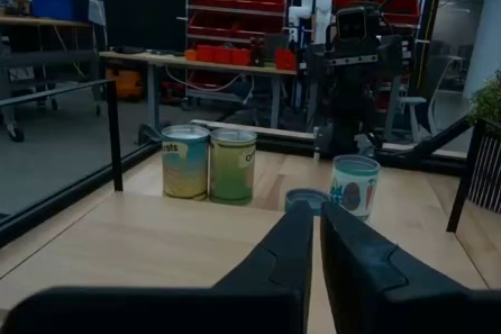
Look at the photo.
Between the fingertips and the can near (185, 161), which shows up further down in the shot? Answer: The fingertips
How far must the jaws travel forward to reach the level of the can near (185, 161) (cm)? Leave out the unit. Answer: 37.8
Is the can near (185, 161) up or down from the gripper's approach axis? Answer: down
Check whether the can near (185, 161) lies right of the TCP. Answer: No
